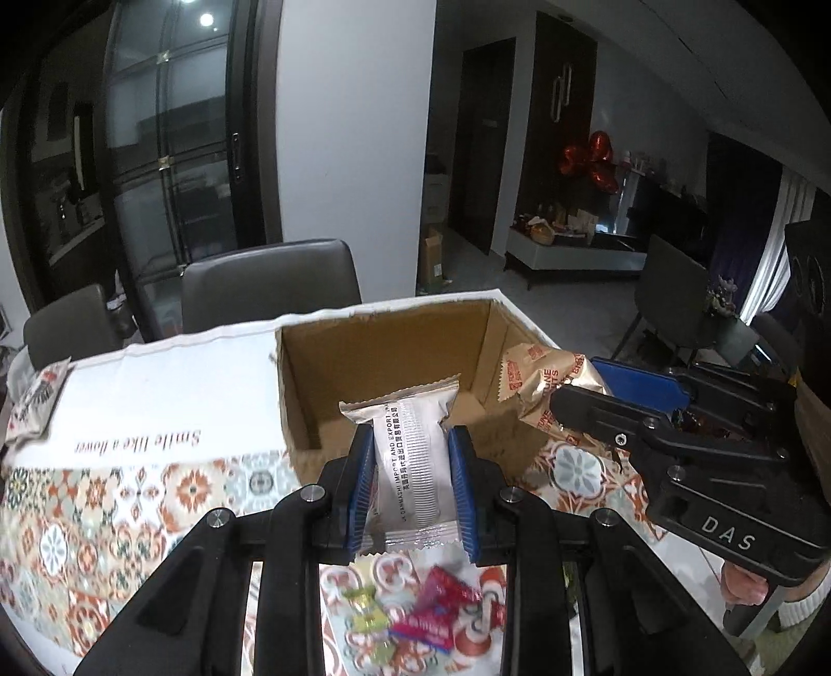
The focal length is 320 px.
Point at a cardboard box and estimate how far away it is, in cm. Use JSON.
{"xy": [431, 275], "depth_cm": 154.8}
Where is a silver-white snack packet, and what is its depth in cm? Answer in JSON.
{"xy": [414, 505], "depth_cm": 11.5}
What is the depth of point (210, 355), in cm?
47.0
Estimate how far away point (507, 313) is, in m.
0.329
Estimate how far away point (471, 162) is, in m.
2.734
